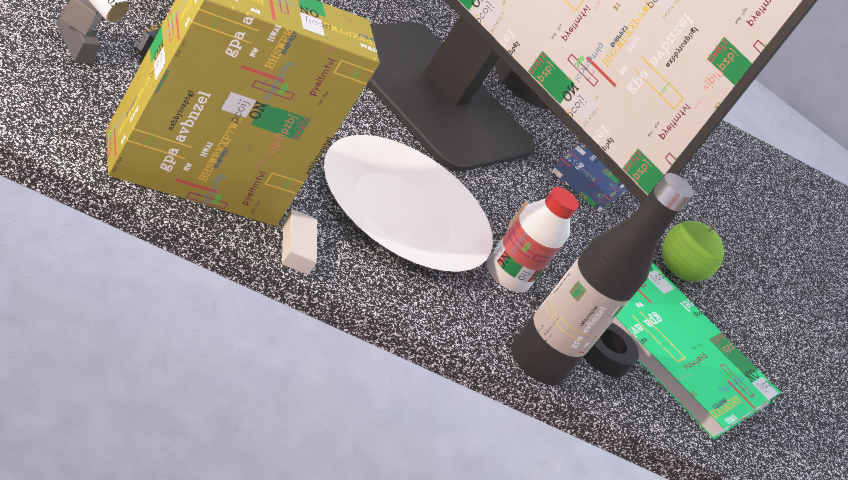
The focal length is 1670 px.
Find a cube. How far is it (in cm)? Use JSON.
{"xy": [81, 16], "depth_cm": 151.7}
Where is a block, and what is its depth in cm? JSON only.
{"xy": [299, 242], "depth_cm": 147.8}
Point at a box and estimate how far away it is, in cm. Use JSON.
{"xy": [240, 101], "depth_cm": 140.7}
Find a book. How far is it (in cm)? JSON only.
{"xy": [693, 357], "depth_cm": 167.9}
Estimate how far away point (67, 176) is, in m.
1.41
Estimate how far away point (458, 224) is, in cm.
165.4
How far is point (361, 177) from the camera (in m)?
1.63
